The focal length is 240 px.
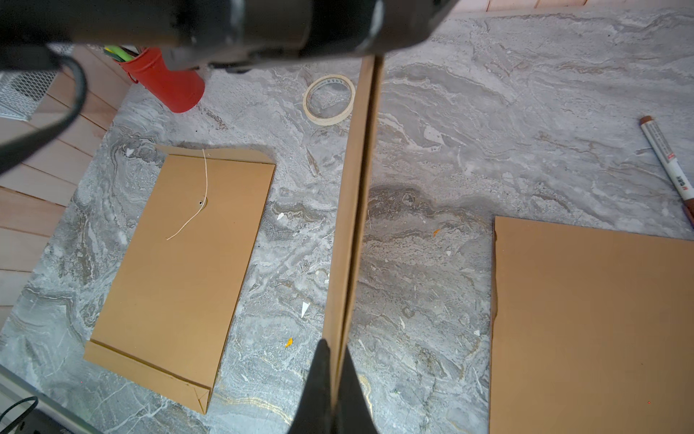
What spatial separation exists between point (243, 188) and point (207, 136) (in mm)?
153

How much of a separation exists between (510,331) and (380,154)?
260 mm

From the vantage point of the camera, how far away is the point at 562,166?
12.02 inches

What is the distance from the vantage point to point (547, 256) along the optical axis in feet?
0.91

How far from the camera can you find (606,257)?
26.2 centimetres

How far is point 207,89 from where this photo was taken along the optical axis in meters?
0.52

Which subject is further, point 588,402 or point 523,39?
point 523,39

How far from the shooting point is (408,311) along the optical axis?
29.6 cm

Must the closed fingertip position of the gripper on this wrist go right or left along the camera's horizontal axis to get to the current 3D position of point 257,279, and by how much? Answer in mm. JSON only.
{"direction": "left", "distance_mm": 111}

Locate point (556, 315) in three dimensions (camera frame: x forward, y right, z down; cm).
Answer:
(25.8, 23.9, 10.1)

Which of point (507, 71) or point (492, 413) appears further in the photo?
point (507, 71)

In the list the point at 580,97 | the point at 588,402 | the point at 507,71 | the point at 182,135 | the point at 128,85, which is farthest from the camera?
the point at 128,85

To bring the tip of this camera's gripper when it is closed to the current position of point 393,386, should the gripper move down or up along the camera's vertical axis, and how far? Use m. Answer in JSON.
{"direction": "down", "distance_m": 0.133}

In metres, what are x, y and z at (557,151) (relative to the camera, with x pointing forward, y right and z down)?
(0.312, 0.290, -0.075)

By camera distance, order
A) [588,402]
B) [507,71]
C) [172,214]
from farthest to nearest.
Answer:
1. [172,214]
2. [507,71]
3. [588,402]

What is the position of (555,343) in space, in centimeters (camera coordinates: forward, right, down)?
(25.1, 23.1, 12.6)

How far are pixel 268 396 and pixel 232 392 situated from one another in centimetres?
5.1

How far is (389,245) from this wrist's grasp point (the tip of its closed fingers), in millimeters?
243

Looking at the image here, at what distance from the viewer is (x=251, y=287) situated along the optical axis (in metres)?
0.35

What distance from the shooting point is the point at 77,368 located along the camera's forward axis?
383 mm

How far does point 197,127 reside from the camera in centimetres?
49.1

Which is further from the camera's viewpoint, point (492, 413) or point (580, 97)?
point (580, 97)

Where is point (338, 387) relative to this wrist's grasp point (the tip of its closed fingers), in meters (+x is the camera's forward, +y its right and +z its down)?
(-0.026, 0.001, -0.005)

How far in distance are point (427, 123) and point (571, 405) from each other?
34.2 centimetres

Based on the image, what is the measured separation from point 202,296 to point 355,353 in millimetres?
240

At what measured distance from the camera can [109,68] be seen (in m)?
0.55

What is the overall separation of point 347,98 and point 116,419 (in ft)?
1.87
